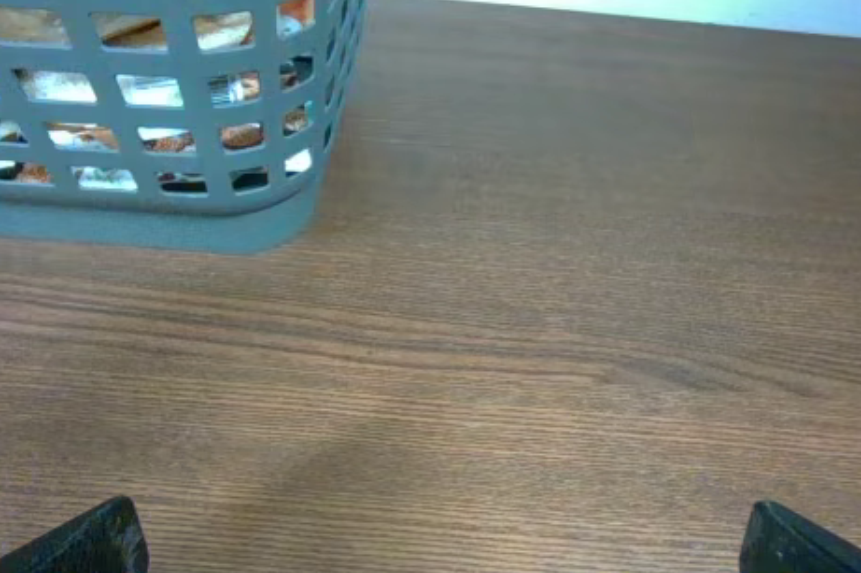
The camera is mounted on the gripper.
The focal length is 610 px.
> Straight-line distance, gripper fingertips to the basket @ (32, 101)? Report lengths in millimeters.
241
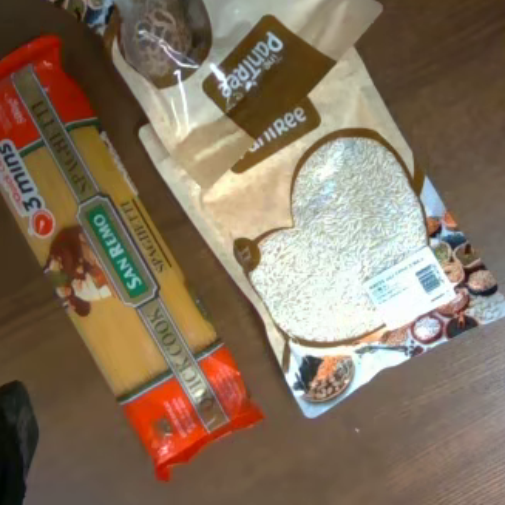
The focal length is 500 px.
> Straight-line distance, gripper fingertips to the packet @ (20, 110)? Report lengths in millimeters.
324
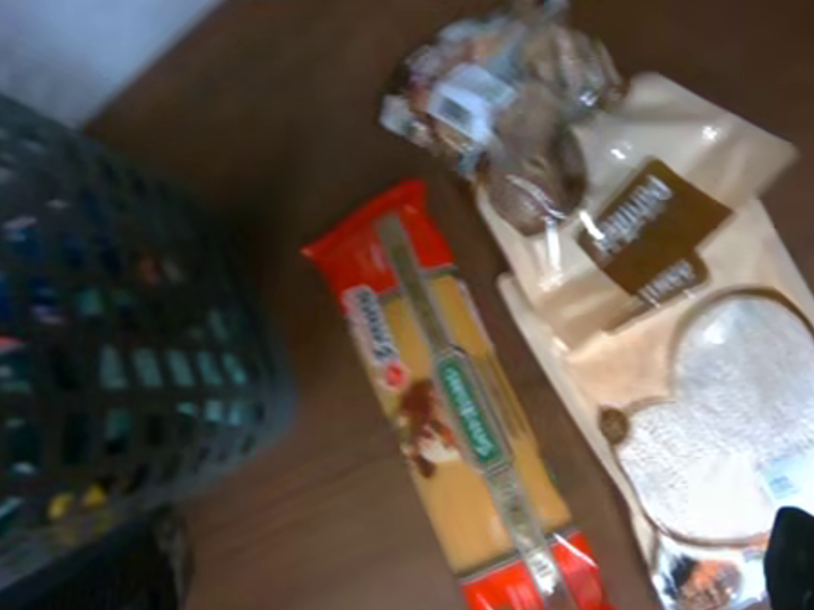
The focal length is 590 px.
> Straight-line distance, gripper fingertips to the packet @ (519, 558)? Report lengths in millimeters.
275
